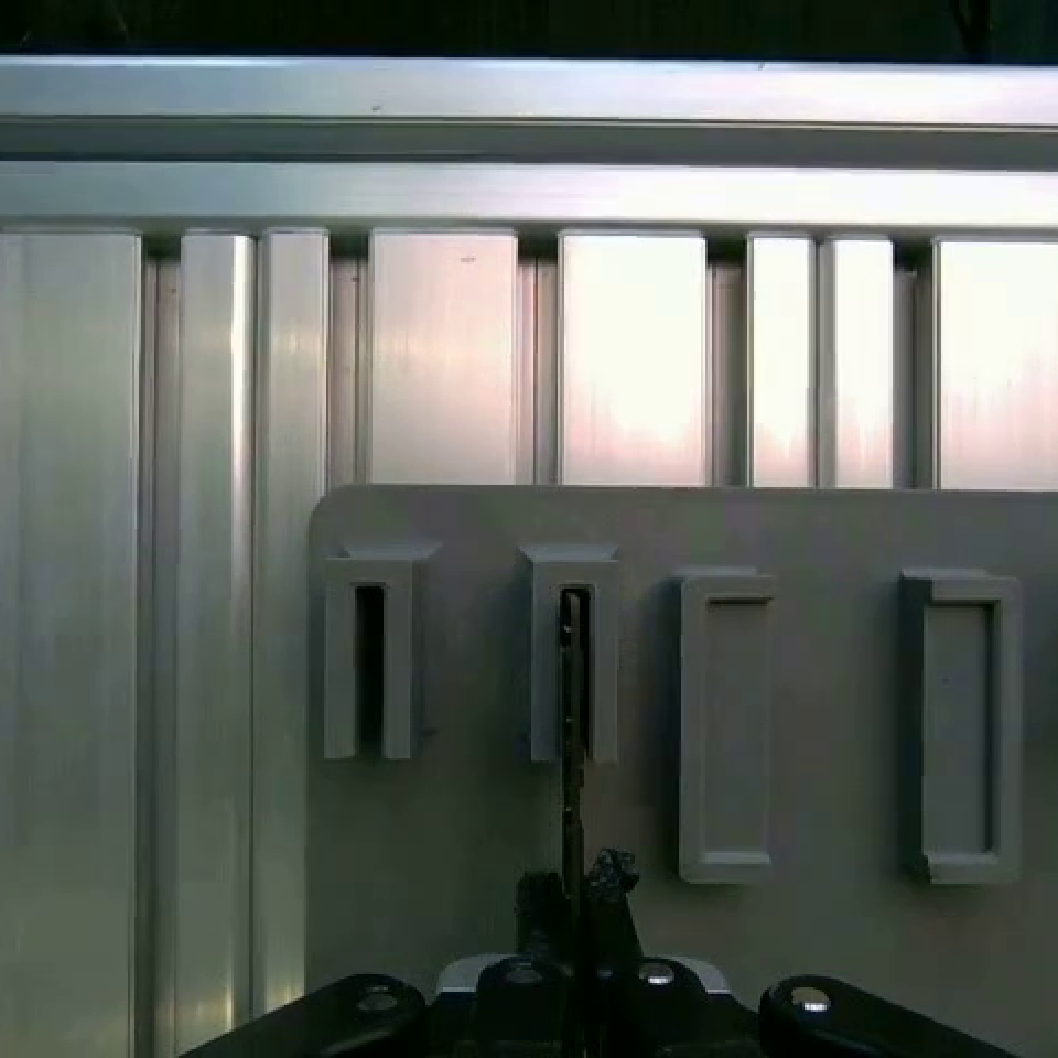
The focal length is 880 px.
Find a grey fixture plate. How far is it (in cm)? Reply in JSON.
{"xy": [902, 772], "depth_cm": 17.4}
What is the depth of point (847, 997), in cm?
10.8
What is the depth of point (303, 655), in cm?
18.1
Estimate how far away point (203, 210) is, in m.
0.18
